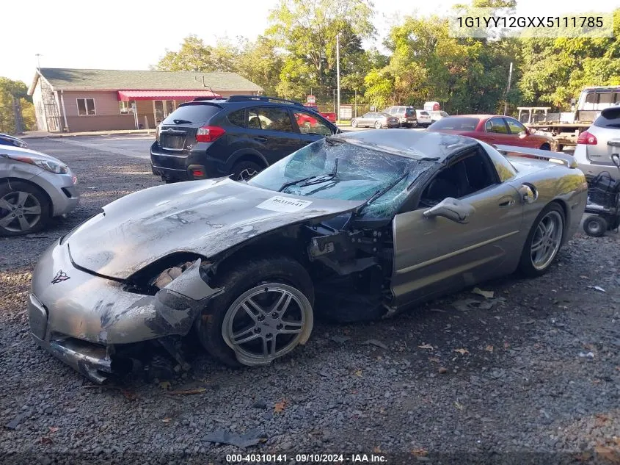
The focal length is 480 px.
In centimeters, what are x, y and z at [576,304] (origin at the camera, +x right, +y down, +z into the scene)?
(221, 60, 398)

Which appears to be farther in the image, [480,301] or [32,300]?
[480,301]

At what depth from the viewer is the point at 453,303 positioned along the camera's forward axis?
13.1ft

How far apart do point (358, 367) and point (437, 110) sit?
1466 inches

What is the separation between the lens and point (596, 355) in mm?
3197

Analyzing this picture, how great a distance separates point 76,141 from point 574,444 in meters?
27.5

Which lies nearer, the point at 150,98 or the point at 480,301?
the point at 480,301

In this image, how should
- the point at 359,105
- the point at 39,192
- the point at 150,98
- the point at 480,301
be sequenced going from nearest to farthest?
the point at 480,301, the point at 39,192, the point at 150,98, the point at 359,105

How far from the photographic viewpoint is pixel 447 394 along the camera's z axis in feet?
9.03

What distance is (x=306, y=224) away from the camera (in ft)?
9.84

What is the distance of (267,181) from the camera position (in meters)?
4.04

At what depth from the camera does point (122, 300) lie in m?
2.62

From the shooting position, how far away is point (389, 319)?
144 inches

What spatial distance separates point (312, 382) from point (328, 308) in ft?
2.15

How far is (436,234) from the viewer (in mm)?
3441

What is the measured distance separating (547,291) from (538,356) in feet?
4.11

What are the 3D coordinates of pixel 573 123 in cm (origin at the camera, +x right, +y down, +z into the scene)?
(871, -361, 1581)

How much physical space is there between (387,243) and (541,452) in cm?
151

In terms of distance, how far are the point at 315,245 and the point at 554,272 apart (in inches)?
114

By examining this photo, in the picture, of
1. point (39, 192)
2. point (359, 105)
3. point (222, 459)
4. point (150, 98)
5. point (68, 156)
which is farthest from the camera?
point (359, 105)

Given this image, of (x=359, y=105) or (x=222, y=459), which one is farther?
(x=359, y=105)

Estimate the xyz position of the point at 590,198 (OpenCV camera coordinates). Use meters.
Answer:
(3.57, -0.43, 6.09)

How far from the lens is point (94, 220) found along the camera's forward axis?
3604 mm
